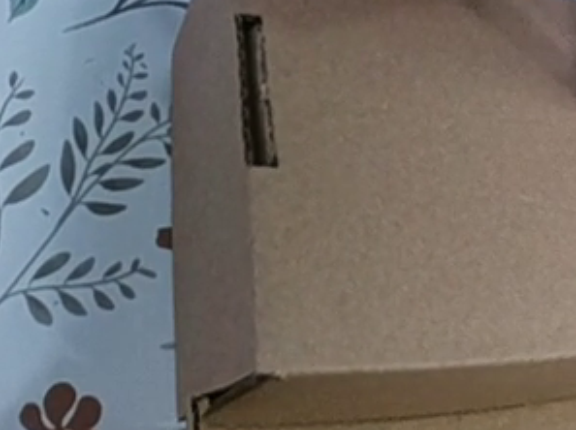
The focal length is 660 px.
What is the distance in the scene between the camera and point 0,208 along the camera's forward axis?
0.433 ft

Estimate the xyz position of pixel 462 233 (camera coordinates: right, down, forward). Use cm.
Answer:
(2.8, 0.3, 10.5)

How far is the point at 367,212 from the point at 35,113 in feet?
0.284

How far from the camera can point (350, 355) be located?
89mm

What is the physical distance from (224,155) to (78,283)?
4.7 centimetres

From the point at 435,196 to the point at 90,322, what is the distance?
72mm

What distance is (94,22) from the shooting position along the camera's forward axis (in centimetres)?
16.2

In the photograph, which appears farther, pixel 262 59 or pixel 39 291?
pixel 39 291

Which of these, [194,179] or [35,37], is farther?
[35,37]

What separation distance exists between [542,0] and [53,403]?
0.458 ft

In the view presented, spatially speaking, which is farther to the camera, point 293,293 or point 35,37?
point 35,37

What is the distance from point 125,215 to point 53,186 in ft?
0.056

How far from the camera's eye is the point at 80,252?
0.135m

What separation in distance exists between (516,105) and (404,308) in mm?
53

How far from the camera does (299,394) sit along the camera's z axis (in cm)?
9.6

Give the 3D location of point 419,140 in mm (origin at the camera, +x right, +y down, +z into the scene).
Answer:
(22, -12, 110)

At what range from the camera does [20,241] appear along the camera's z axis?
131 millimetres

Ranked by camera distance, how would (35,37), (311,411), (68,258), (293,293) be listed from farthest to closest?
1. (35,37)
2. (68,258)
3. (311,411)
4. (293,293)

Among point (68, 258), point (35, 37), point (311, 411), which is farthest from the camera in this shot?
point (35, 37)

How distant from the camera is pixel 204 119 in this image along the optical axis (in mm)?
123

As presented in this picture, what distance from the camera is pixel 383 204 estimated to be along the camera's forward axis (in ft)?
0.334

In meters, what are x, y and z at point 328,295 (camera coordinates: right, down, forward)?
(0.006, 0.011, 0.092)

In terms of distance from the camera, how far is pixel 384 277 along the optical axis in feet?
0.315
